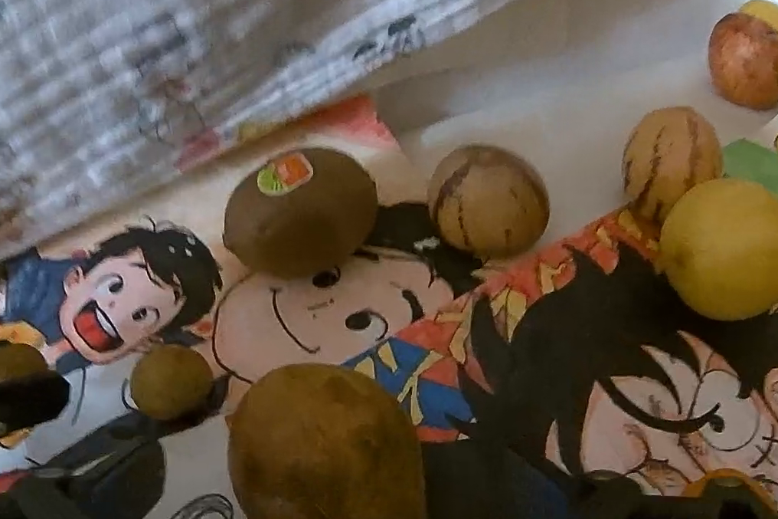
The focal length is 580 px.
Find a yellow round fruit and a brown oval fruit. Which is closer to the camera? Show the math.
Yellow round fruit: pixel (731, 244), depth ≈ 16.9 cm
Brown oval fruit: pixel (302, 212), depth ≈ 21.3 cm
Compare the depths: 16.9 < 21.3
Closer: yellow round fruit
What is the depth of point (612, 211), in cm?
24.3
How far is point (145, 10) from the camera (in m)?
0.190
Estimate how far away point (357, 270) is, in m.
0.243
